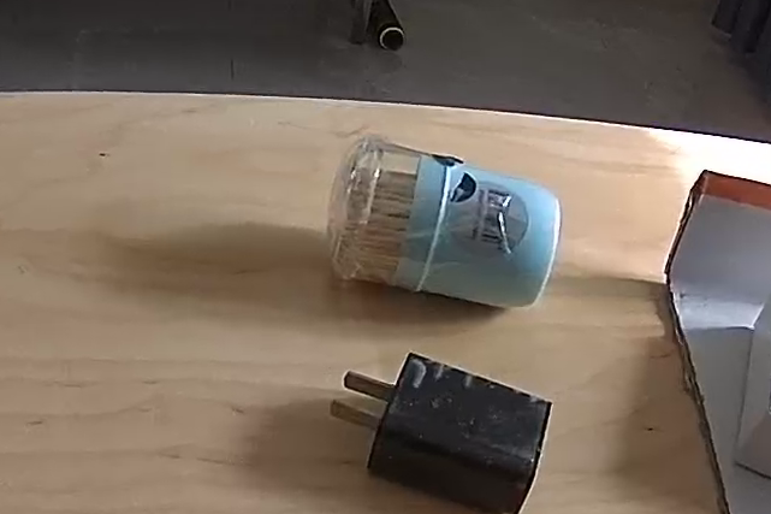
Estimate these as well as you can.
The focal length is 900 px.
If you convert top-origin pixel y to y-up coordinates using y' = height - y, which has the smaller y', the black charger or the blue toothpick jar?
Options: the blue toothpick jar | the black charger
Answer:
the black charger
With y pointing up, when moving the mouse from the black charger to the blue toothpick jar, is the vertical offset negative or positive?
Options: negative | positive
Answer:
positive
